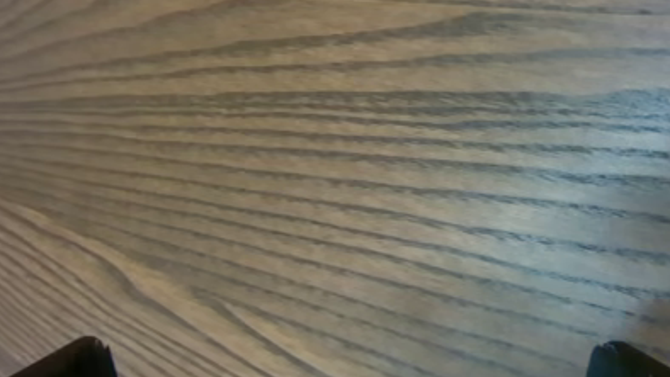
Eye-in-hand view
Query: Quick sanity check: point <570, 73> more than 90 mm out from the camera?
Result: yep
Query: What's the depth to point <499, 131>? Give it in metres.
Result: 0.166 m
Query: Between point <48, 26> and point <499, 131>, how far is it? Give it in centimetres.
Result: 25.0 cm
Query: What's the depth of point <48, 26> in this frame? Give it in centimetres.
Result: 29.4 cm
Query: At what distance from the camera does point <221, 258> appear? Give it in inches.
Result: 8.6 in
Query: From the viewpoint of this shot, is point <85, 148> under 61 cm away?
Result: yep
